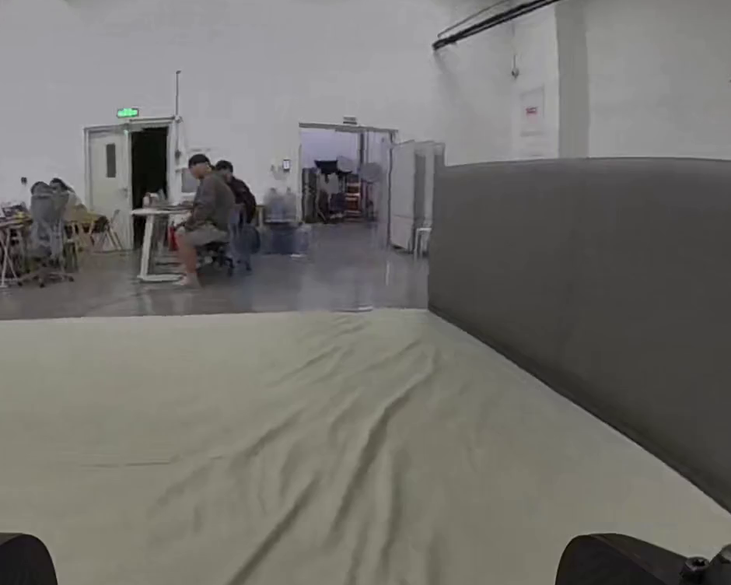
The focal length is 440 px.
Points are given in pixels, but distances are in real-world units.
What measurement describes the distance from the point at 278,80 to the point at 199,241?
403.8cm

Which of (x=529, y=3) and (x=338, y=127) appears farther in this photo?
(x=338, y=127)

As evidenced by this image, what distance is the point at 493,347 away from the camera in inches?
46.72

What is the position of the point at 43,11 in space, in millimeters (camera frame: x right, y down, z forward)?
(-5014, -4790, 4950)

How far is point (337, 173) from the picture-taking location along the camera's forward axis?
312.11 inches

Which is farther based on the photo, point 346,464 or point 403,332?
point 403,332

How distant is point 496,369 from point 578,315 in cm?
26.5

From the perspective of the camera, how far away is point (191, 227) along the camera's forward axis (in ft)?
12.932

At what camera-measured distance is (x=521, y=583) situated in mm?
410

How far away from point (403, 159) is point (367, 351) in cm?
637.1

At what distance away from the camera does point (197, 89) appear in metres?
6.215

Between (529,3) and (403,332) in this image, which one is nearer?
(403,332)

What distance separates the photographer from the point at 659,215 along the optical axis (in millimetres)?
659

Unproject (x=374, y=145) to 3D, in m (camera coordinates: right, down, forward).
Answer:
(0.209, -2.723, 7.930)

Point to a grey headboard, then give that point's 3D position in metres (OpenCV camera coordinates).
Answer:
[690, 330], at (0.534, 0.050, 0.603)

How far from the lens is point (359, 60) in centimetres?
696.0

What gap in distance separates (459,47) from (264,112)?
3895 mm

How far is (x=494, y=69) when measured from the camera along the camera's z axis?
775.6 cm
